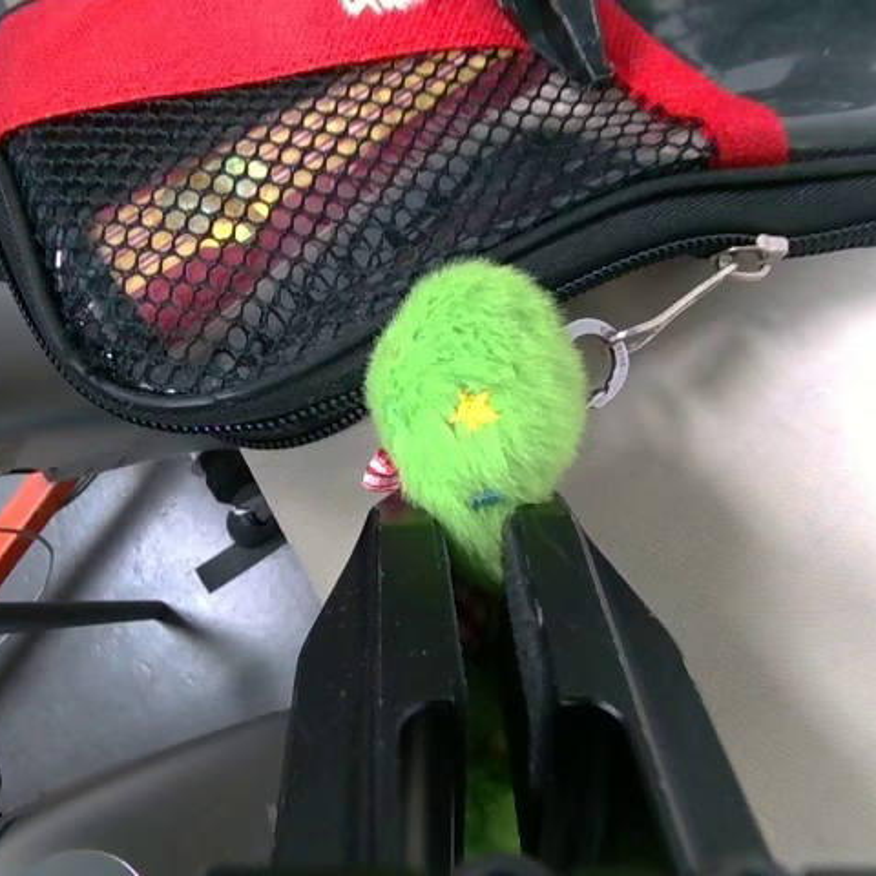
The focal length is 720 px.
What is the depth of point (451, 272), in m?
0.090
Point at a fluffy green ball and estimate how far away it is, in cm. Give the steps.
Pixel: (475, 375)
Endpoints: (414, 501), (543, 291)
Size in pixels = sqrt((543 - 414)**2 + (501 - 291)**2) = 246 px
Actual size ~ 3.0 cm
Distance from the camera = focal length * actual size / size in pixels = 720 * 3.0 / 246 = 8.8 cm
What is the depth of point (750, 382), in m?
0.133
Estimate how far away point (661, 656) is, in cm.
6.7
